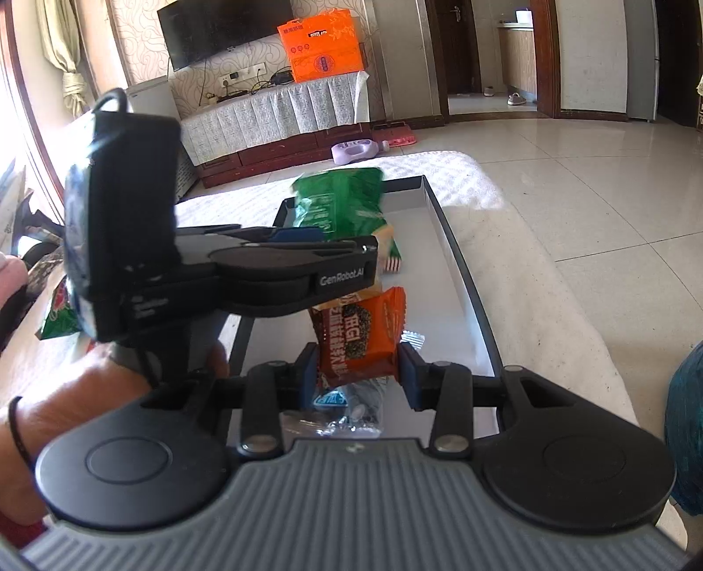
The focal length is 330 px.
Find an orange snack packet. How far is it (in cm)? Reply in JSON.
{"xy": [360, 334], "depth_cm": 13.3}
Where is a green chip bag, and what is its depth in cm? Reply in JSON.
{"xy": [340, 201], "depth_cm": 28.7}
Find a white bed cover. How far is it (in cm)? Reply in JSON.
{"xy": [543, 332], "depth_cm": 21.0}
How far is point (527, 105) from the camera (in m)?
2.384
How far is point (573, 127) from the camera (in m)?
1.837
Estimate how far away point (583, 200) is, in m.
1.131
